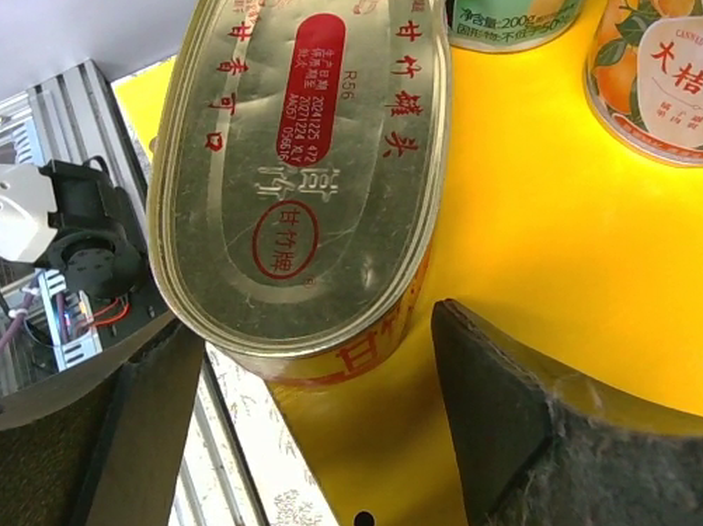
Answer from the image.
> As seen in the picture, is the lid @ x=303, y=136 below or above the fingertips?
The lid @ x=303, y=136 appears above the fingertips in the picture.
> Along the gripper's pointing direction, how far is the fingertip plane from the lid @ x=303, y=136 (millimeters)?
About 25 millimeters along the axis.
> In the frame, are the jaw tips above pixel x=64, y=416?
Yes.
